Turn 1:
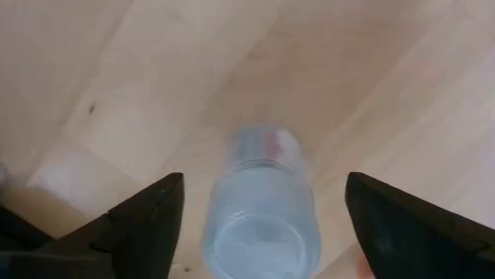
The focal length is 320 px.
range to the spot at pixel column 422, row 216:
2.9 in
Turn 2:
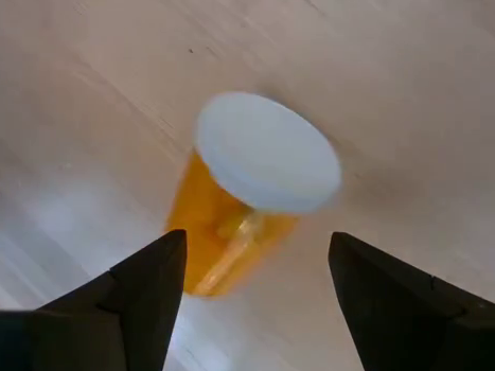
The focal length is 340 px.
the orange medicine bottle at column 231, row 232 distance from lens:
5.4 in
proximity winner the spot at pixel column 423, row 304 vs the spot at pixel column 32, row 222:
the spot at pixel column 423, row 304
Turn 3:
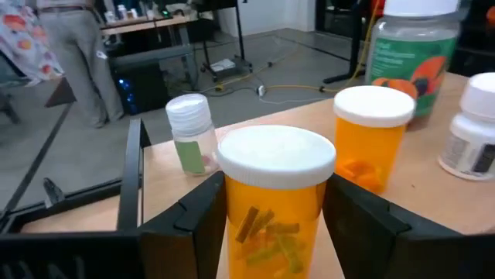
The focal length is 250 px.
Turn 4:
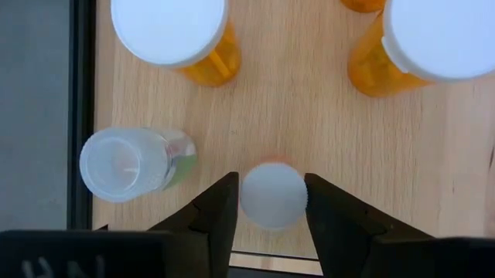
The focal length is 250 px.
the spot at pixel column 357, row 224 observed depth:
2.4 in
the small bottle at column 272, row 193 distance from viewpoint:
3.6 in
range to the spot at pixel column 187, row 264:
1.9 in
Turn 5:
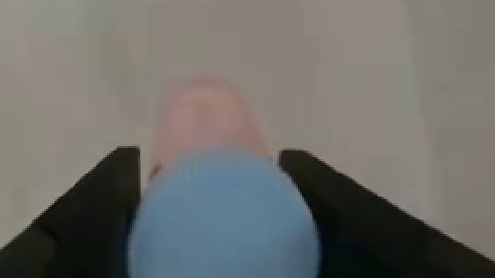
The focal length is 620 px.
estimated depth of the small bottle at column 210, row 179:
3.1 in
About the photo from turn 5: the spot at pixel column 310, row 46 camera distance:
7.5 in
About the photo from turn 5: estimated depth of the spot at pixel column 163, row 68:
7.2 in
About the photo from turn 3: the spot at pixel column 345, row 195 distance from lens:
3.1 in
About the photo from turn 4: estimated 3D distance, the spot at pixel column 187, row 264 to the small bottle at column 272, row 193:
1.9 in
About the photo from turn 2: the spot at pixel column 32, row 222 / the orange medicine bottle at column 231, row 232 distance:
7.4 in
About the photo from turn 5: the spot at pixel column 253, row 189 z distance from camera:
3.2 in
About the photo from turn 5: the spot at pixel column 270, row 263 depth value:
3.2 in
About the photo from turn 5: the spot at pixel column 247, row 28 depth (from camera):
7.3 in
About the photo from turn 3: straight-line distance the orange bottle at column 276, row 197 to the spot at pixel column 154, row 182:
6.0 in
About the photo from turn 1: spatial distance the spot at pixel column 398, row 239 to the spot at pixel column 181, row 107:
3.5 in
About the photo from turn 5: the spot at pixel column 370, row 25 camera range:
7.5 in
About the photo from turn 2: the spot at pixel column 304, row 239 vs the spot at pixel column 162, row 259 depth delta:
2.1 in
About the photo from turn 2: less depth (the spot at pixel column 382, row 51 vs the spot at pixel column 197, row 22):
the spot at pixel column 382, row 51
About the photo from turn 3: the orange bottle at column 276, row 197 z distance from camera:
3.3 in
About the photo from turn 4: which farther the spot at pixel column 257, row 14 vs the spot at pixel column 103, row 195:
the spot at pixel column 257, row 14
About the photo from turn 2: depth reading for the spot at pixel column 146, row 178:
6.5 in
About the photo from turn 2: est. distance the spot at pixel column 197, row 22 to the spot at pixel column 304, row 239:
3.5 in
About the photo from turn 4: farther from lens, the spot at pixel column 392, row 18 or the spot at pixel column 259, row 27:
the spot at pixel column 259, row 27
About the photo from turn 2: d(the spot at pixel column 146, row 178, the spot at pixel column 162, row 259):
3.6 in
